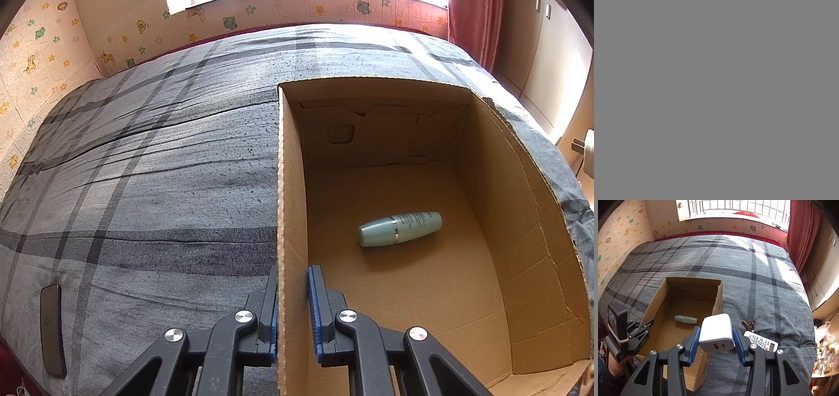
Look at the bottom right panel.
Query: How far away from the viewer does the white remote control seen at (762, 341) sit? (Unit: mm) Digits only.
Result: 261
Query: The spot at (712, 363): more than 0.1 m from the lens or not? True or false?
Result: True.
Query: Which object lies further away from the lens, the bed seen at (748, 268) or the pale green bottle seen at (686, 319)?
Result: bed
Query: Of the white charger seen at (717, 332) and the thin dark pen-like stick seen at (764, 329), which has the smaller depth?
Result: white charger
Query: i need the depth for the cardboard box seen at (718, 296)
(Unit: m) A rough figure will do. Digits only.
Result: 0.24
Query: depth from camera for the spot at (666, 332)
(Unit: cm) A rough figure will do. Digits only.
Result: 30
